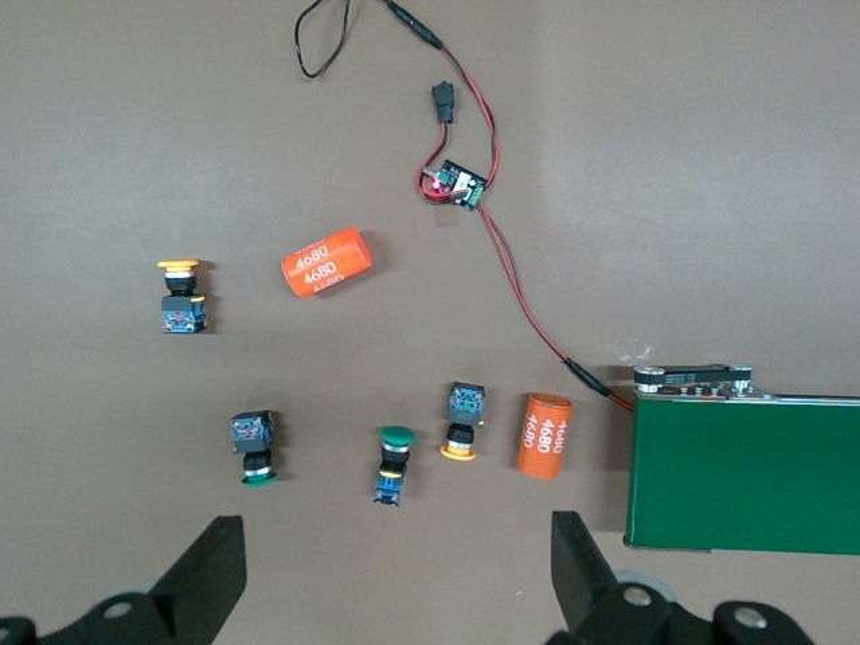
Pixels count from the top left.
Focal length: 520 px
Q1. Robot, how far forward along the gripper's pointing direction is the orange cylinder at 339,255 from your fingertips, in m? Round it. Format: JSON
A1. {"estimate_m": 0.36}

Q2. From the wrist camera view, is the orange cylinder at 339,255 on the gripper's left side? Format: JSON
A2. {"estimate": true}

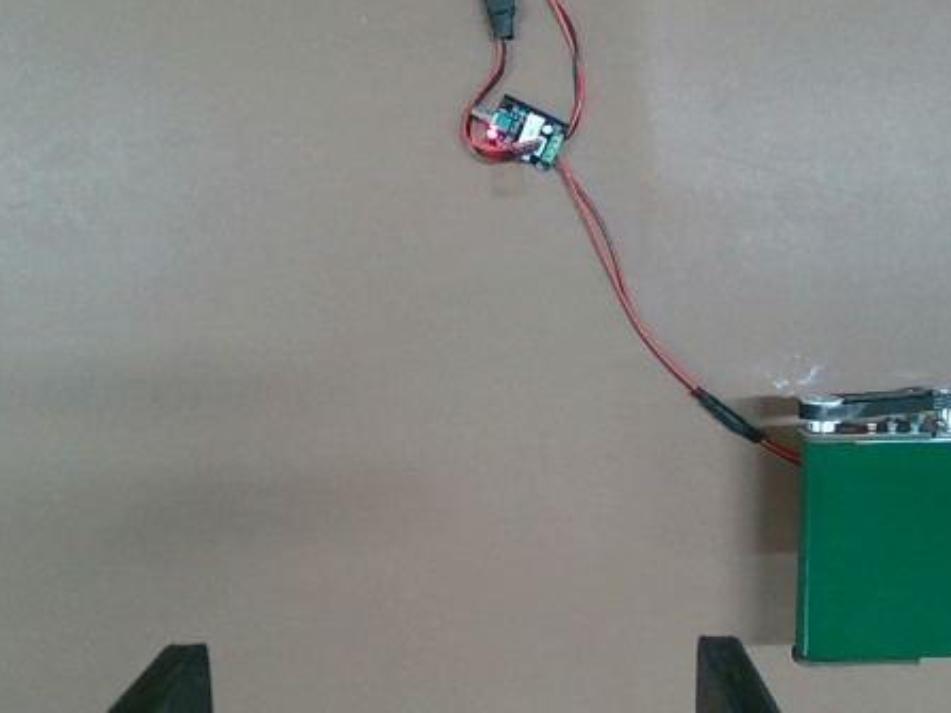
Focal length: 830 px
Q3. Robot, how far forward along the gripper's pointing direction is the small circuit board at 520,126 from your fingertips, in m? Round it. Format: JSON
A3. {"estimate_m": 0.41}

Q4. From the wrist camera view, is the small circuit board on the gripper's left side? Format: JSON
A4. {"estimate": false}

